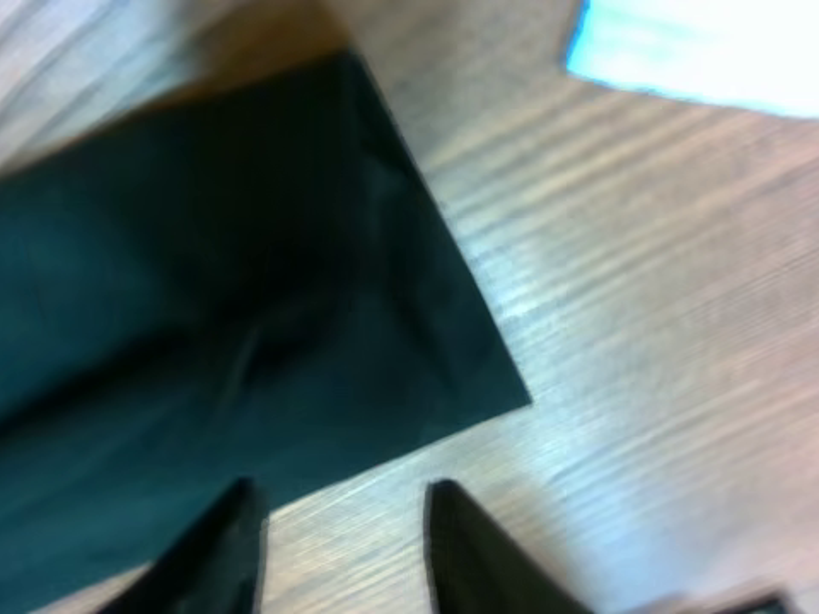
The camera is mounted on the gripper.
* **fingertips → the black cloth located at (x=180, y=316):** 0.11 metres
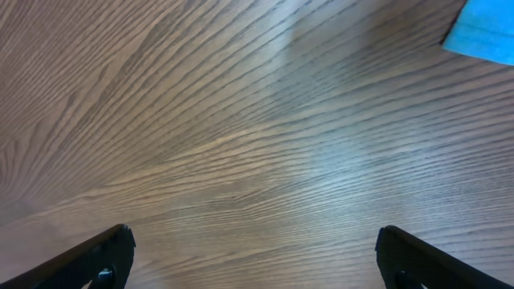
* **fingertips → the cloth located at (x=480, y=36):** 0.19 metres
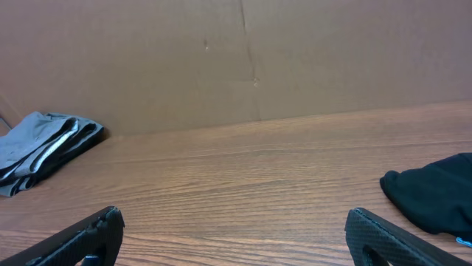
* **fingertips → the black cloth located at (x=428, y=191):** 0.32 metres
